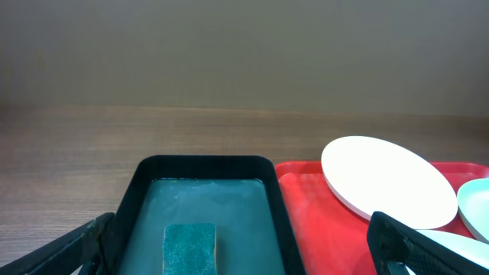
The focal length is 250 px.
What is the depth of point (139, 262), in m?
0.256
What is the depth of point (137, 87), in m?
0.581
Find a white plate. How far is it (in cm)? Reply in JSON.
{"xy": [386, 179], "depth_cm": 39.0}
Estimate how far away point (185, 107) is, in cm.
61.2
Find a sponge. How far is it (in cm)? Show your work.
Pixel: (189, 246)
Edge pixels: (163, 249), (214, 249)
Apparent span = 214 - 163 = 51 px
Physical span ≈ 5.0 cm
Distance = focal length · physical span / apparent span = 250 · 5.0 / 51 = 24.5 cm
